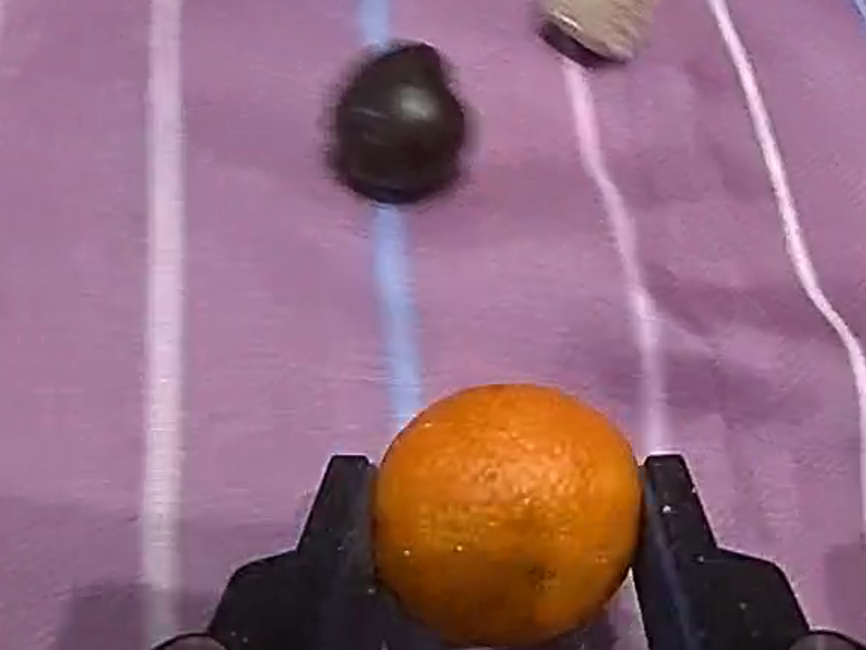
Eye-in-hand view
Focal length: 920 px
[request] Moving straight at a fixed speed, which of the dark fruit at (399, 129) or the orange at (508, 494) would take the camera fewer seconds to touch?
[reply] the orange
[request] Which of the orange at (508, 494) or the dark fruit at (399, 129) would a ball rolled straight from the camera at constant speed take longer to hit, if aimed at each in turn?
[reply] the dark fruit
